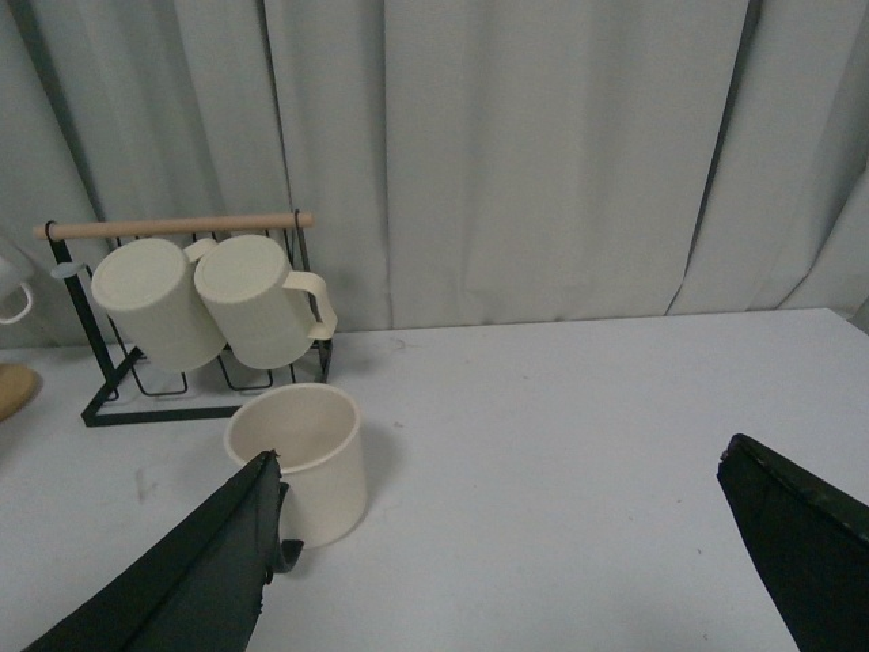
To come at the cup from its side facing away from the gripper, should you approach it from its right or left, in the camera's view? Answer: Left.
If horizontal pixel positions are counted from the image's left edge, is the cup's value smaller or larger than the gripper's? Answer: Smaller.
